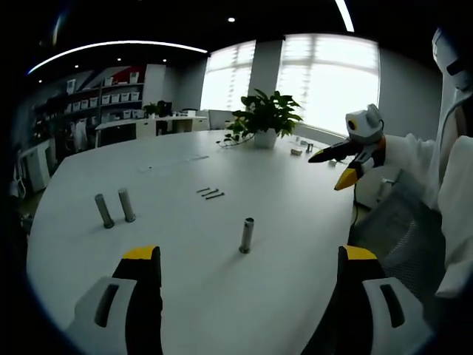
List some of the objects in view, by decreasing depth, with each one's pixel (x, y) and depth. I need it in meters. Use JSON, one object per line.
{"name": "white storage bin", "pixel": [133, 76], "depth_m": 3.104}
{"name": "green potted plant", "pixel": [265, 118], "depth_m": 0.845}
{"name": "metal cylinder", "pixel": [244, 248], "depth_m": 0.227}
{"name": "metal cylinder", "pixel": [123, 193], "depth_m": 0.212}

